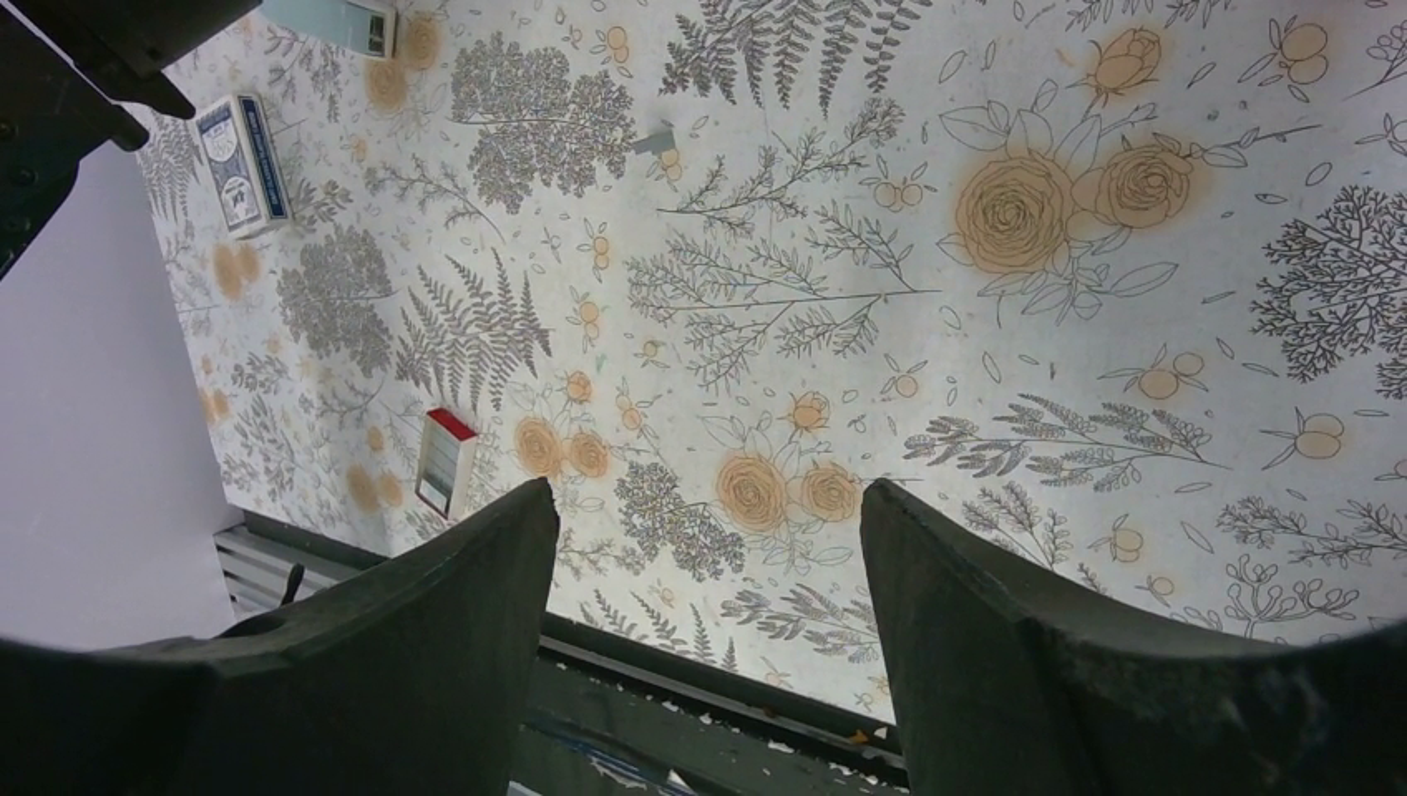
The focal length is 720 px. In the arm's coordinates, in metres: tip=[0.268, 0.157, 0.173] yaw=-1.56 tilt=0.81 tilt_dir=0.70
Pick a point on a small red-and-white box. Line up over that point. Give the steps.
Small red-and-white box: at (447, 440)
Where the gripper would land: (947, 352)
Offset right in the picture ≈ -0.307 m
Offset up in the picture ≈ -0.089 m
Picture right, in the arm's axes = (cos(yaw), sin(yaw)) = (cos(-1.56), sin(-1.56)) = (0.011, -1.000)
Picture up, in the arm's axes = (-sin(yaw), cos(yaw)) = (1.000, 0.011)
Move = offset right × picture right + offset up × picture up = -0.307 × (0.011, -1.000) + (-0.089) × (1.000, 0.011) = (-0.092, 0.306) m
New position = tip + move = (0.268, 0.157) + (-0.092, 0.306) = (0.176, 0.463) m
Length of the move = √((-0.092)² + 0.306²) = 0.320 m
Lined up to begin with (within 0.02 m)? 0.320 ≥ 0.02, so no
